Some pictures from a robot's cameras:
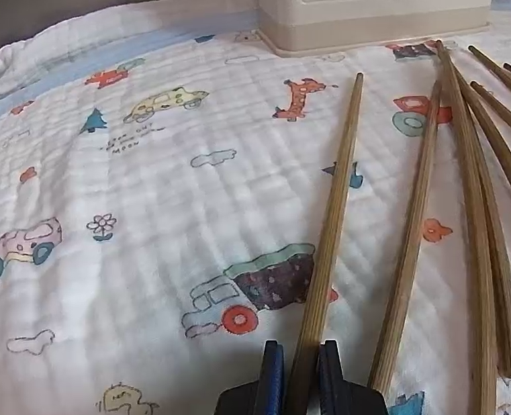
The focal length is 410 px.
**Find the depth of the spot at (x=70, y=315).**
Approx. 0.143 meters

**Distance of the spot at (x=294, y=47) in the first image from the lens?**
Approx. 0.258 meters

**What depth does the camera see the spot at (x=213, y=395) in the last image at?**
Approx. 0.118 meters

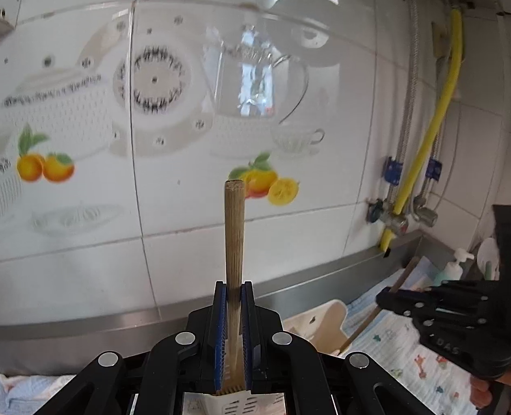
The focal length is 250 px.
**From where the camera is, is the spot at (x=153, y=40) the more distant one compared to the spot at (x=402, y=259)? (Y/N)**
N

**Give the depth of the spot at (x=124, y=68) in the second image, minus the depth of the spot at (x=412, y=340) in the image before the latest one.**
0.056 meters

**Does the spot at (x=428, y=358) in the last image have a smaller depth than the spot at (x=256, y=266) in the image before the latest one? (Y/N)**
N

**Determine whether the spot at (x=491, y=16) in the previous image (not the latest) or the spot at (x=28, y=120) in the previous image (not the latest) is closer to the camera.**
The spot at (x=28, y=120) in the previous image (not the latest)

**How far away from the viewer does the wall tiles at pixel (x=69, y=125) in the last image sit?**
Approx. 0.173 meters

